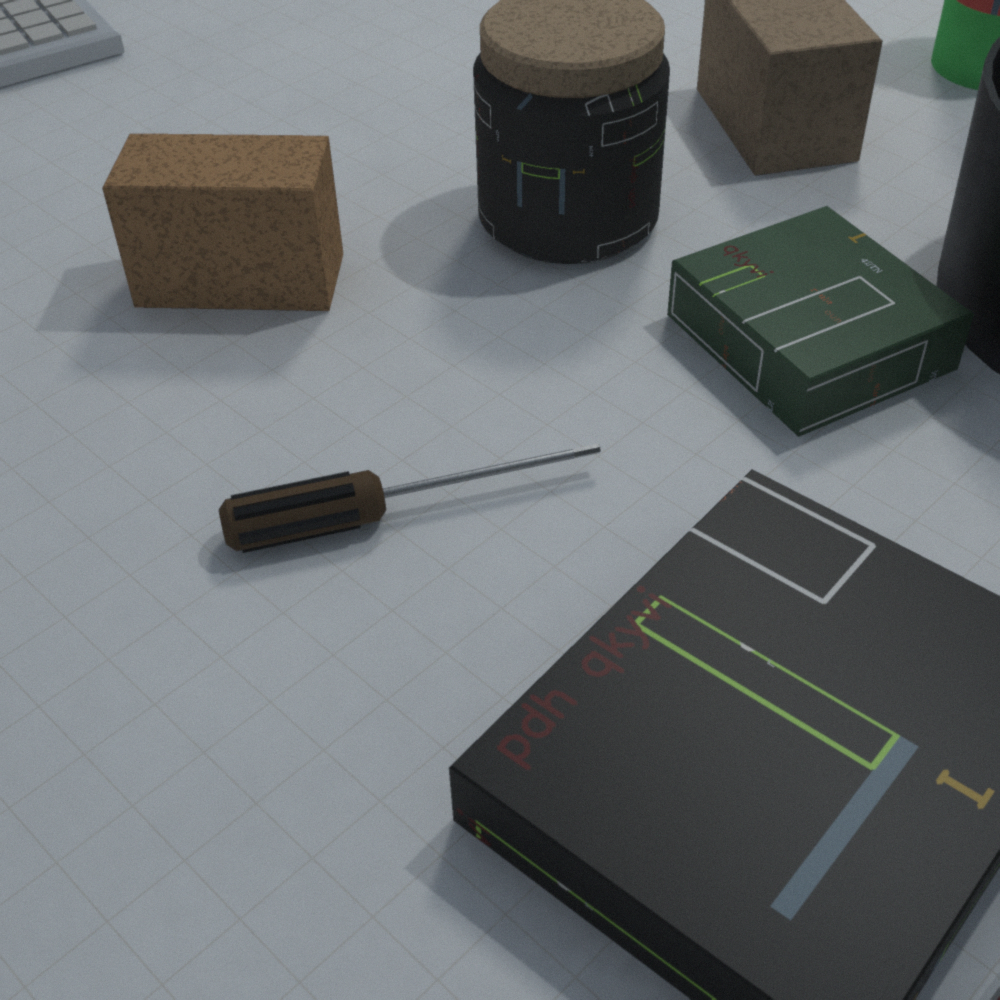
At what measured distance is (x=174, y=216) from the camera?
0.526 metres

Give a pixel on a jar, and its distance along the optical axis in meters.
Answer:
(570, 126), 0.523 meters

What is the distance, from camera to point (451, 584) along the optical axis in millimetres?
446

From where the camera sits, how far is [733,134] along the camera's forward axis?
2.106ft

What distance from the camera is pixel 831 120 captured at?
61.1 cm

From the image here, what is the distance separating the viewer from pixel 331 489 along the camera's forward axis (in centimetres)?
45.1

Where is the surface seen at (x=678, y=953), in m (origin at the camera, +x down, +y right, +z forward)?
(0.115, 0.045, 0.331)

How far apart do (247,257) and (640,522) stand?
0.660 feet

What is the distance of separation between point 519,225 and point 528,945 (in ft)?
1.042

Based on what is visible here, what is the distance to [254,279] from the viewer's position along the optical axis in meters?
0.546

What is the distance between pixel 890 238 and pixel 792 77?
85 mm

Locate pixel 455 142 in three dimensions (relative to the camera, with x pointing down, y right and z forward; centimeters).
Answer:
(-17.8, -2.2, 65.2)

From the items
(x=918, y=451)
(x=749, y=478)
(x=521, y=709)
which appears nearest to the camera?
(x=521, y=709)

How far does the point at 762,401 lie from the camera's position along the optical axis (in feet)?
1.663

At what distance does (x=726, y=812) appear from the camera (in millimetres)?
348

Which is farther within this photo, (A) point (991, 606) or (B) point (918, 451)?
(B) point (918, 451)

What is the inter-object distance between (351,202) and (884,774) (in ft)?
1.244

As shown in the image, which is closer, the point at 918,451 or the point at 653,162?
the point at 918,451
